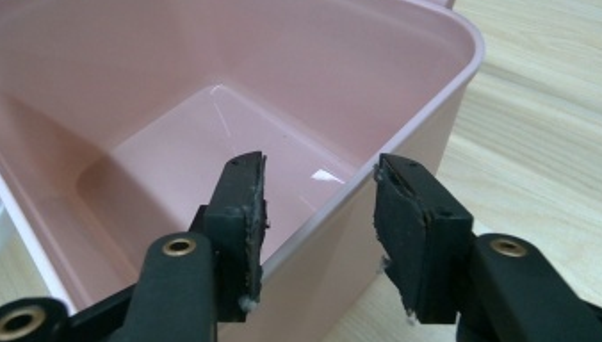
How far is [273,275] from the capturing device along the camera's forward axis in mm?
89

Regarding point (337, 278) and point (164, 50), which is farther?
point (164, 50)

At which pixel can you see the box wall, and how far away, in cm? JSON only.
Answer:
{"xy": [410, 63], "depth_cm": 19.0}

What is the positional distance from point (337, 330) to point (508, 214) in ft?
0.41

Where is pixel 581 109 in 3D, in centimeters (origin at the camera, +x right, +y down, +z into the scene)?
(20.0, -4.4, 28.0)

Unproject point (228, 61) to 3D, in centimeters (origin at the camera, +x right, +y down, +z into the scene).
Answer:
(-5.7, -8.6, 30.0)

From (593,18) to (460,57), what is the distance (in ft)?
0.89

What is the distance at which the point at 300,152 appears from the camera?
270 millimetres

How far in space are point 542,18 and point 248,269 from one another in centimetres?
38.7

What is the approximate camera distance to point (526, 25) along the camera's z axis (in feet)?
1.13

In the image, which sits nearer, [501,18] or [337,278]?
[337,278]

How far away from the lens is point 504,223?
0.760ft

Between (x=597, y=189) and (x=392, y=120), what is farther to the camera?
(x=597, y=189)

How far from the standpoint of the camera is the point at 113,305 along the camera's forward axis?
0.210 ft

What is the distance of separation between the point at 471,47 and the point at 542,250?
132 mm

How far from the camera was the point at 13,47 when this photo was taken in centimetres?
21.0

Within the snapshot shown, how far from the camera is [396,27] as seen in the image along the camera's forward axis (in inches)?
7.28

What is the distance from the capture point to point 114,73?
0.852 ft
